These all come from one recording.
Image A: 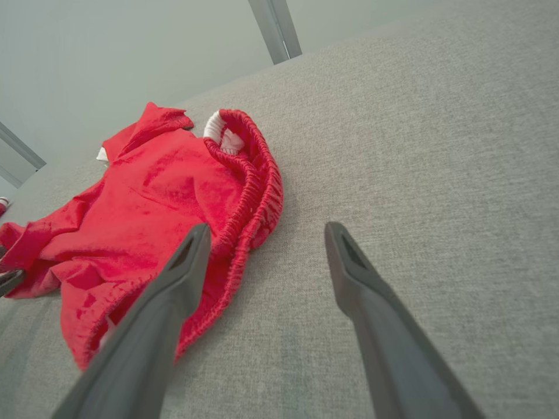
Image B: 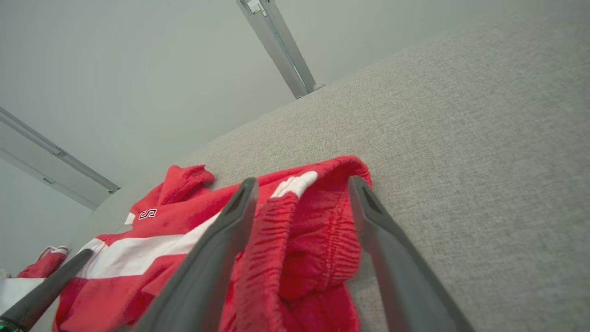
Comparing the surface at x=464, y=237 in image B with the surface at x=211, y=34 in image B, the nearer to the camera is the surface at x=464, y=237 in image B.
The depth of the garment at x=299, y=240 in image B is 114 mm.
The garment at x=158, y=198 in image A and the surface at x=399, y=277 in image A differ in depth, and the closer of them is the surface at x=399, y=277 in image A.
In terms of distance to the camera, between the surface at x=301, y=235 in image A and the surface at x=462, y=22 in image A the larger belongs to the surface at x=462, y=22 in image A.
